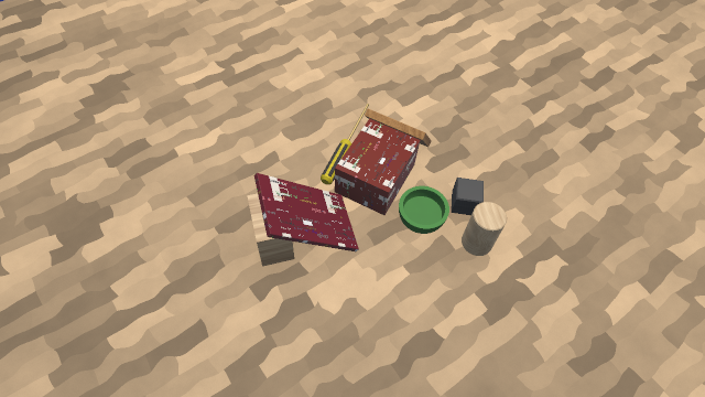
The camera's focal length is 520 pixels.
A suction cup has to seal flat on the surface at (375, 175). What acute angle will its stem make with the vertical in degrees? 0
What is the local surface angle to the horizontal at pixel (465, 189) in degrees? 0
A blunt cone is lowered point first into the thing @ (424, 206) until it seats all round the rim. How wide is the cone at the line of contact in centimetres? 4.9
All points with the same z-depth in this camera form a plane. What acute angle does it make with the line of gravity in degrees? 57
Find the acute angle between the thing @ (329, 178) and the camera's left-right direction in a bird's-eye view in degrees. 67
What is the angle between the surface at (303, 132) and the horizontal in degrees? 0
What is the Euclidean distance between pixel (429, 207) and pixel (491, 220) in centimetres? 9.1
